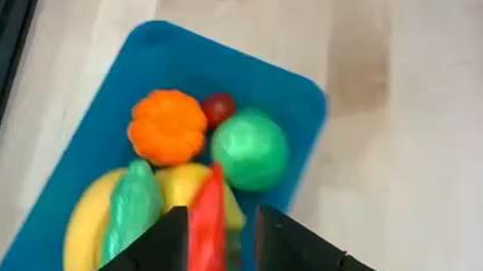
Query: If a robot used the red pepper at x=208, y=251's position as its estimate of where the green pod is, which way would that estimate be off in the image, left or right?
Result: right
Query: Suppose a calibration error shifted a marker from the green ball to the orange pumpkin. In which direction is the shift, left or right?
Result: left
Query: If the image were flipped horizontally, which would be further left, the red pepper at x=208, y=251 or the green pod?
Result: the red pepper
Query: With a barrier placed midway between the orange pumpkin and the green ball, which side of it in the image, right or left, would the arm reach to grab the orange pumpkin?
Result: left
